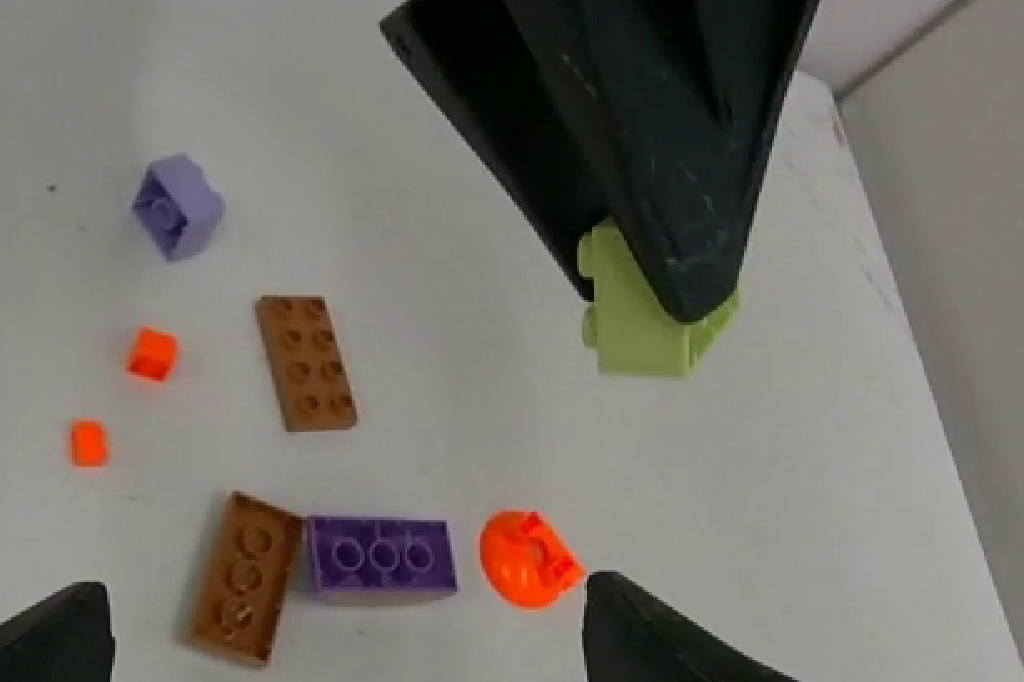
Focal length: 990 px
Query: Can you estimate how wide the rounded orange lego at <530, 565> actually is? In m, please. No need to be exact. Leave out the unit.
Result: 0.05
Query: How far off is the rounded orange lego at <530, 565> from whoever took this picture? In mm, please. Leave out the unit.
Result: 447
